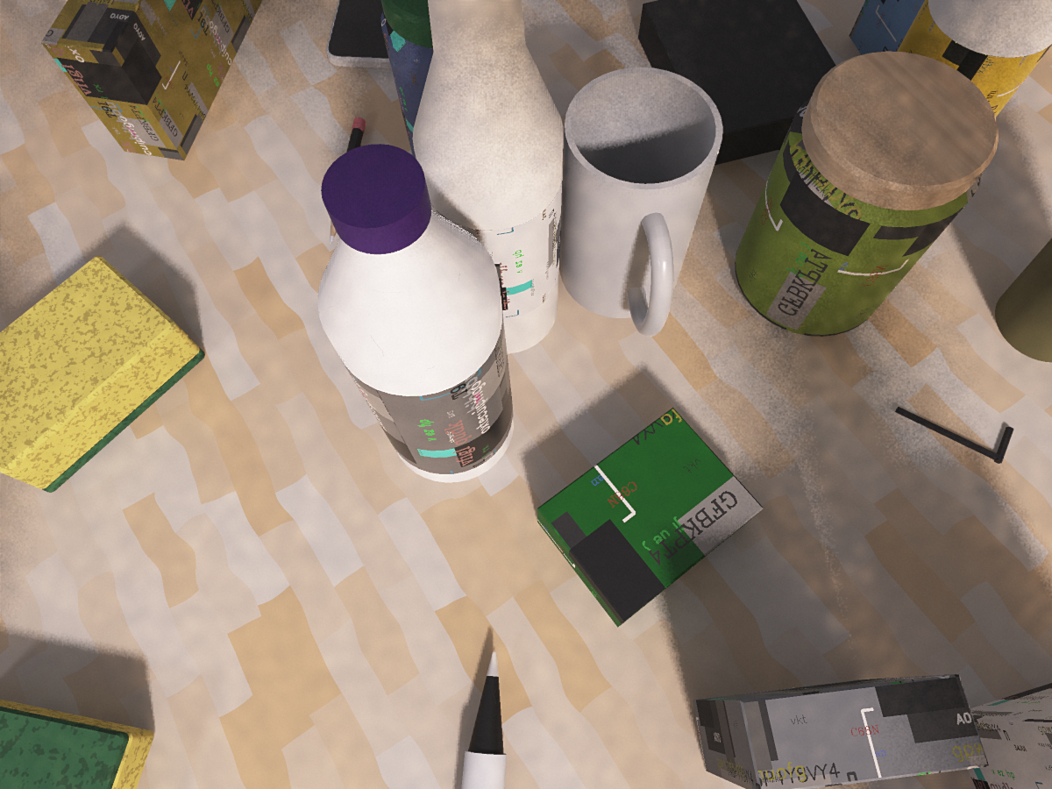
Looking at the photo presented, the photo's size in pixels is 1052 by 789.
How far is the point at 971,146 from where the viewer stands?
0.29 meters

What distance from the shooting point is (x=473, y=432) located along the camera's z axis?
318 millimetres

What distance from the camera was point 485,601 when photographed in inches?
13.76

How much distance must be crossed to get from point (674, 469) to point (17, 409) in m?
0.32

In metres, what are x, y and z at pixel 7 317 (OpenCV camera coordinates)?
(-0.301, -0.045, 0.418)

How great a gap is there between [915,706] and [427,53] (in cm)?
31.5

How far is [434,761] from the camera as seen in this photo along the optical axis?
0.32 metres

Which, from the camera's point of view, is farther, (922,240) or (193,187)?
(193,187)

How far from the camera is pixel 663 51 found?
455 millimetres

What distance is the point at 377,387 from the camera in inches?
10.46

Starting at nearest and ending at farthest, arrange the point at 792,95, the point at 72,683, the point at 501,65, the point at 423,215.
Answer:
the point at 423,215
the point at 501,65
the point at 72,683
the point at 792,95

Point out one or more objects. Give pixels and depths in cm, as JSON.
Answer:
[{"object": "sponge", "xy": [82, 373], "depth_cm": 36.0}]

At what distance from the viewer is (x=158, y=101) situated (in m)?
0.42

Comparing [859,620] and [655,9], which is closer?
[859,620]

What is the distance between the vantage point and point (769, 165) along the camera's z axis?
448mm

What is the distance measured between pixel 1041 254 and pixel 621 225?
0.22 metres

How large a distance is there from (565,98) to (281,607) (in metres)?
0.35

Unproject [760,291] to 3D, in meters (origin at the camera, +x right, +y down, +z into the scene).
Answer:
(0.126, -0.055, 0.387)
